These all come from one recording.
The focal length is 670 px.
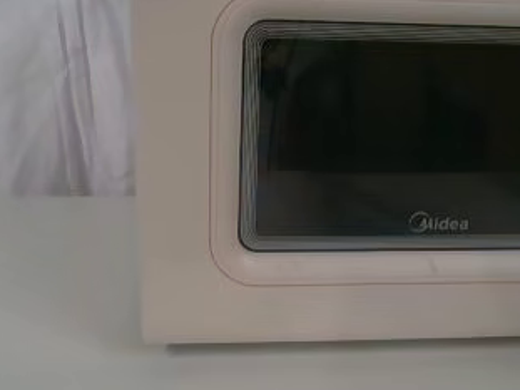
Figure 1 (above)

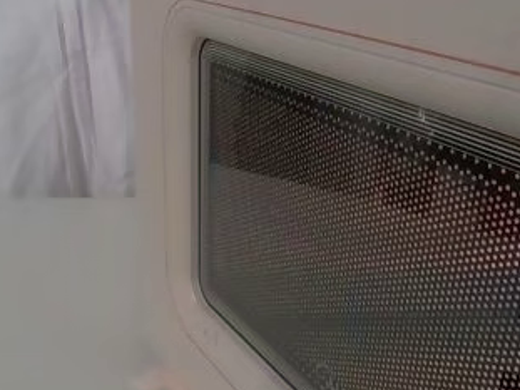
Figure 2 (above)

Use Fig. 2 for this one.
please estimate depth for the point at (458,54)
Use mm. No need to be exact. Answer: About 174 millimetres.
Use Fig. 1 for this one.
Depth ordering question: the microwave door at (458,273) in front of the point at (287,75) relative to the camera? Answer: No.
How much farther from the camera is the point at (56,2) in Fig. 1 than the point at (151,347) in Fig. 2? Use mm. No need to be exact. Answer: 211 millimetres.
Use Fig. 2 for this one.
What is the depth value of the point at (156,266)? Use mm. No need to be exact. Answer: About 355 millimetres.
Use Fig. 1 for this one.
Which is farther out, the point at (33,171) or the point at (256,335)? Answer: The point at (33,171).
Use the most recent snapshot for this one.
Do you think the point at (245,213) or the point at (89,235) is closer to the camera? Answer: The point at (245,213).
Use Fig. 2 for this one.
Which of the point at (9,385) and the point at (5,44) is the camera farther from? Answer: The point at (5,44).
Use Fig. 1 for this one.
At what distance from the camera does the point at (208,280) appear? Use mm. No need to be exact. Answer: About 368 millimetres.
